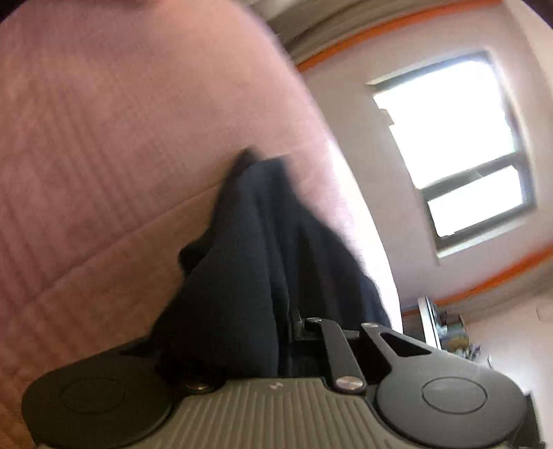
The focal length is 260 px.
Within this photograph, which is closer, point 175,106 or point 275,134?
point 175,106

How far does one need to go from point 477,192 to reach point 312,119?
1.723m

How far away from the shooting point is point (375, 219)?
1.912 meters

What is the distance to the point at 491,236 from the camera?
5.348 ft

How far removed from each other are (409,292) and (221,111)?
7.413 ft

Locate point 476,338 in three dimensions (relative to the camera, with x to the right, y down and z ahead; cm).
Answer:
(177.0, 84.7, 165.2)

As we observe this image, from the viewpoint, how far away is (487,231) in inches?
65.45

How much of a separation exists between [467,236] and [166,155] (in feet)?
7.647

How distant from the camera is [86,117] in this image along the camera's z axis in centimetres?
10.8

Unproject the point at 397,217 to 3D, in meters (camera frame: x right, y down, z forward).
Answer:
(0.950, -0.201, 1.855)

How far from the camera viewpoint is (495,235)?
1613 mm

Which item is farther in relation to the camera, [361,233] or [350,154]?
[350,154]

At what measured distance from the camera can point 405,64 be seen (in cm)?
135.8

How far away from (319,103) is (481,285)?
2.085m

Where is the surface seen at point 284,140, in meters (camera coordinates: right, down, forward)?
(0.016, -0.184, 0.438)

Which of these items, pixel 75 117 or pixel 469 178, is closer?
pixel 75 117

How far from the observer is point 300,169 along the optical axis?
0.449m

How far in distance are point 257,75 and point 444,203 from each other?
192.4 cm

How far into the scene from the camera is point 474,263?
176.8 centimetres

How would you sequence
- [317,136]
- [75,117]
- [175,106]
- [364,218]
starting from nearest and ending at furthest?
[75,117], [175,106], [317,136], [364,218]

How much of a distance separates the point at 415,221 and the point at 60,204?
2.118m

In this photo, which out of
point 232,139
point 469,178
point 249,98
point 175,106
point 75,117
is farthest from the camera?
point 469,178

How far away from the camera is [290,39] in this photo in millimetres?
1416
